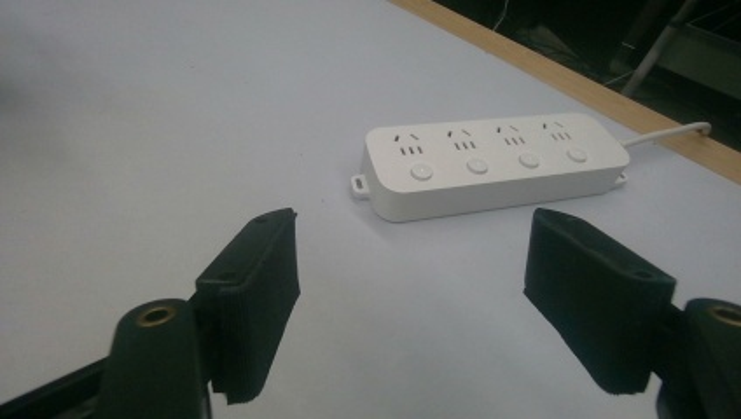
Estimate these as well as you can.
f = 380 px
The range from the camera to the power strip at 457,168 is 10.3 inches.
